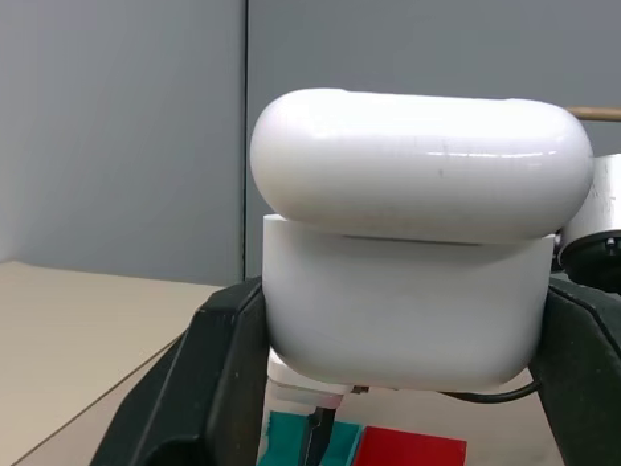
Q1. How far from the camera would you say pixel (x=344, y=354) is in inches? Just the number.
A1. 4

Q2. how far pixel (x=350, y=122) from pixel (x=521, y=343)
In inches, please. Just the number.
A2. 2

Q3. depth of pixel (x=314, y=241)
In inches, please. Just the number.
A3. 3

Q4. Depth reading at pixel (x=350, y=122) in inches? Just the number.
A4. 3

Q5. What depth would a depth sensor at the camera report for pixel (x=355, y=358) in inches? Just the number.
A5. 4

